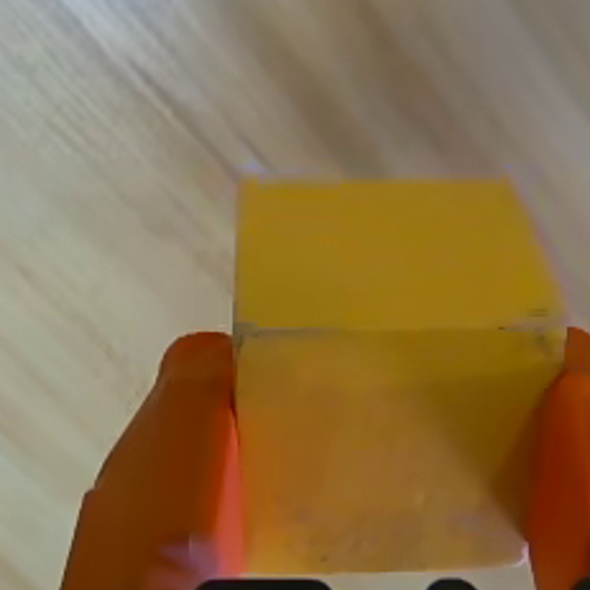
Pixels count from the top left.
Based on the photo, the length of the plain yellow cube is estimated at 5.6 cm.
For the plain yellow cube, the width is 4.0 cm.
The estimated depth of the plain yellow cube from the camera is 12.3 cm.
